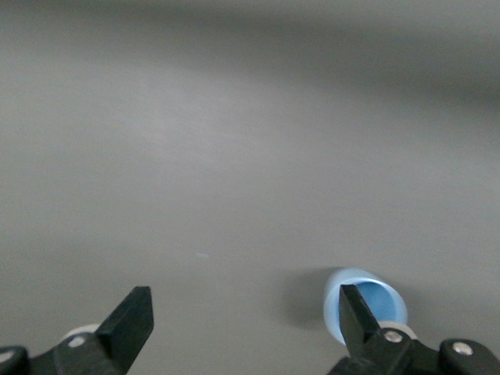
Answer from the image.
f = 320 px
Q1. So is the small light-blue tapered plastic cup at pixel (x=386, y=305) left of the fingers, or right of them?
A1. right

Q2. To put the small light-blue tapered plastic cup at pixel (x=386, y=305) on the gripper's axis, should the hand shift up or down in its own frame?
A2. down

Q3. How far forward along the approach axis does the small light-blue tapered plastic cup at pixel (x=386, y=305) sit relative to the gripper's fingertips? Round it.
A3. 27cm

